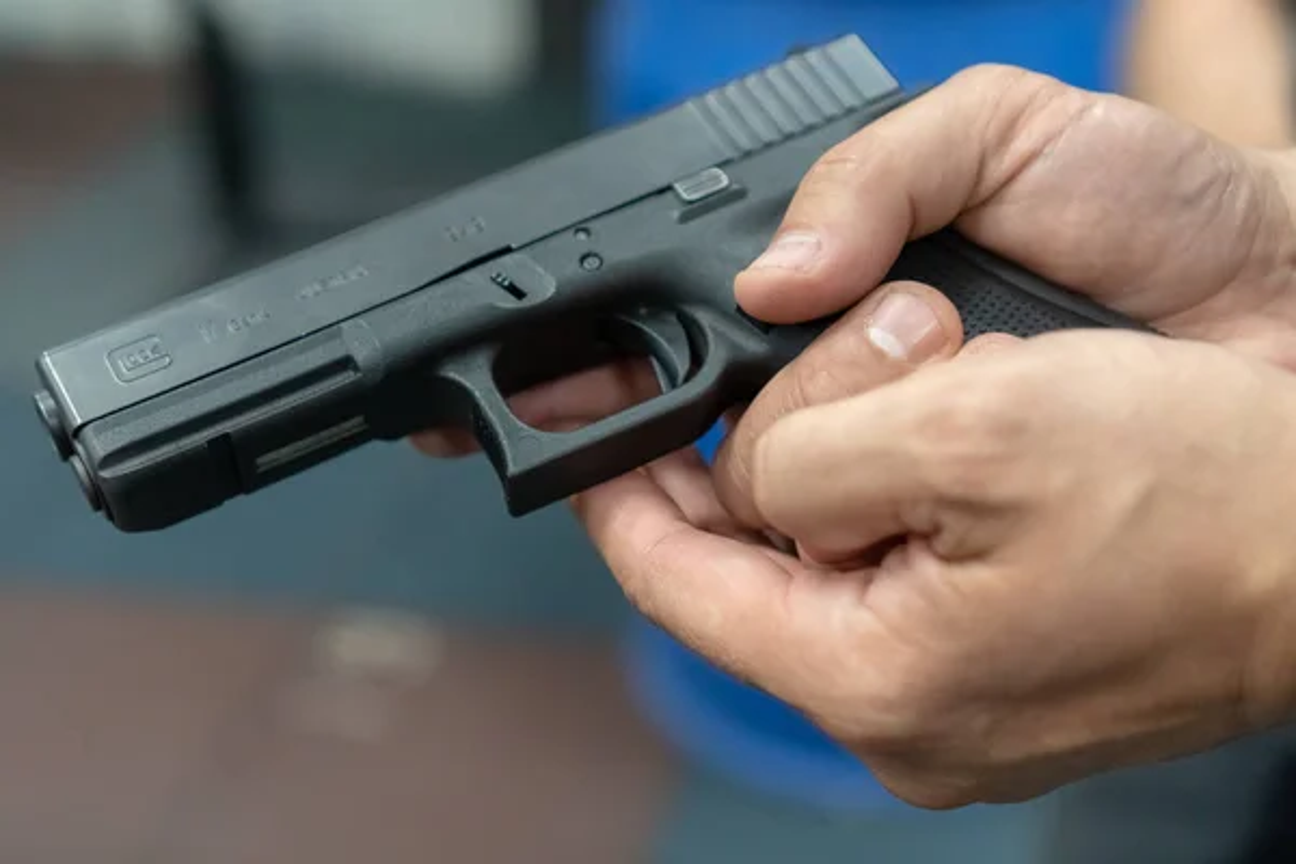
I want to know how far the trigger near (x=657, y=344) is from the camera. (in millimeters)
approx. 407 mm

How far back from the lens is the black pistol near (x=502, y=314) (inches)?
approx. 15.6 in

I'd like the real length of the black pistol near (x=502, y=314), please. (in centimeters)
approx. 20.9 cm

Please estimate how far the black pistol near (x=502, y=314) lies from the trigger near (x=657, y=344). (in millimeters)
approx. 32 mm

